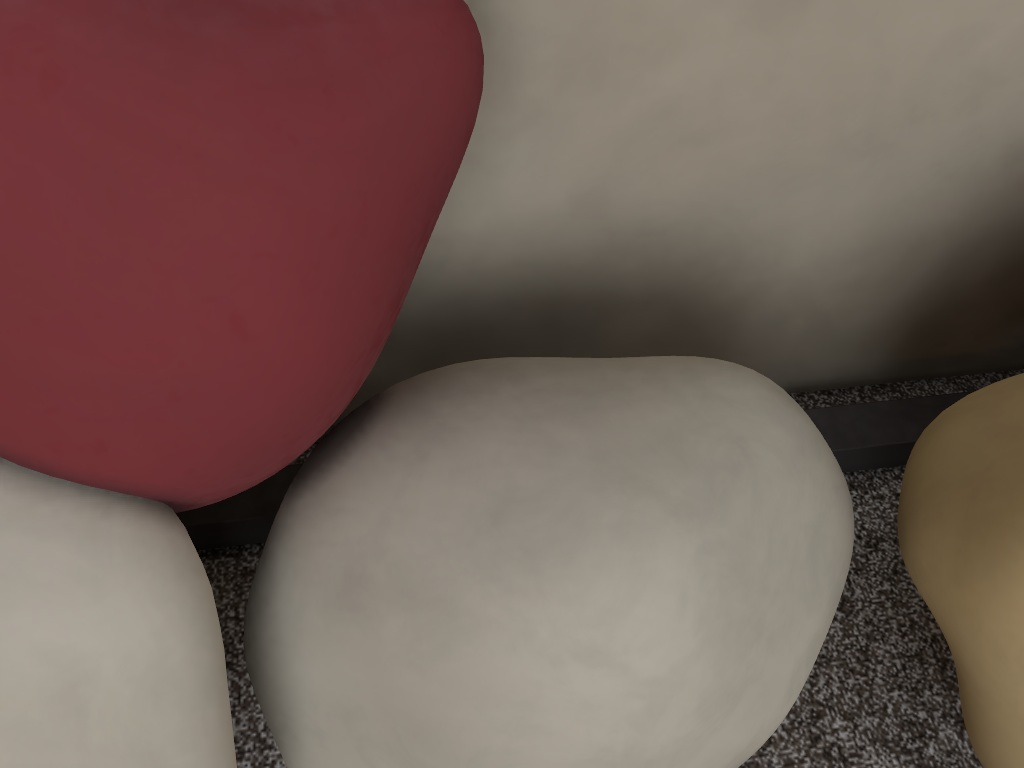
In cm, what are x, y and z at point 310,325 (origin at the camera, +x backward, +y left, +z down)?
(-89.2, 21.1, -6.1)

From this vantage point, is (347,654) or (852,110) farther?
(852,110)

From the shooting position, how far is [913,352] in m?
2.113

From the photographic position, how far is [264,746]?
1.618 m

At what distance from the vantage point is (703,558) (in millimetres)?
1013

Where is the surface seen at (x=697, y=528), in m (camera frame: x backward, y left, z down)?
(-1.023, -0.222, 0.173)

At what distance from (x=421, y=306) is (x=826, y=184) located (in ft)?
2.598

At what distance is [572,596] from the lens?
3.168 ft

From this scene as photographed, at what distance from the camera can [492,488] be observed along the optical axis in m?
1.029

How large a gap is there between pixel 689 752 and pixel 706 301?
3.173ft

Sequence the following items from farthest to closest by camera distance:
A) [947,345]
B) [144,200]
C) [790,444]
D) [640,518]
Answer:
[947,345], [790,444], [640,518], [144,200]

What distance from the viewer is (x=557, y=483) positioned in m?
1.025

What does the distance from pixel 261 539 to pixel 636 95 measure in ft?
3.895

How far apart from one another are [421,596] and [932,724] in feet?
4.154

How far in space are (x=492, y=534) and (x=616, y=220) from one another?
2.500 ft

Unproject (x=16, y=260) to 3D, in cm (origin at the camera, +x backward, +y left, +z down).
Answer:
(-74.6, 43.3, -10.8)

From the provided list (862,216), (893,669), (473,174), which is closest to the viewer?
(473,174)

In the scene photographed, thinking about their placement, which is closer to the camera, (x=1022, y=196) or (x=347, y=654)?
(x=347, y=654)

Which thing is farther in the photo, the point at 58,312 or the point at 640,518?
the point at 640,518

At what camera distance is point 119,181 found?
74.2cm

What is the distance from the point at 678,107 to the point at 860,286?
0.723 metres

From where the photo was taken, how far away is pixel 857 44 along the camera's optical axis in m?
1.326

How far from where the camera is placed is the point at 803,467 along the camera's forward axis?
1.205 m
